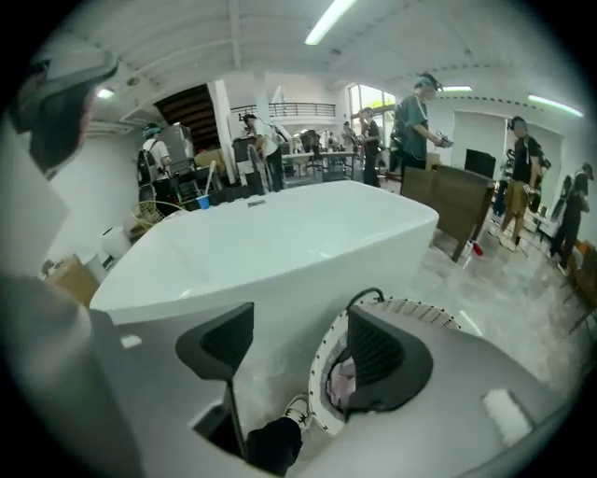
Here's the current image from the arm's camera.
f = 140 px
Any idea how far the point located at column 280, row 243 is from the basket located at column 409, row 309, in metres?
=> about 0.781 m
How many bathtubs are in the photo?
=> There is one bathtub.
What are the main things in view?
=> A white bathtub, a basket, a brown chair, a gripper and several people in a large room.
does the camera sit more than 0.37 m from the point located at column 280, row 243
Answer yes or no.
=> yes
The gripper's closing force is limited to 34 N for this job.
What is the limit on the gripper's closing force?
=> 34 N
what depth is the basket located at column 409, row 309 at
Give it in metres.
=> about 0.339 m
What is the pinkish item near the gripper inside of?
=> The basket
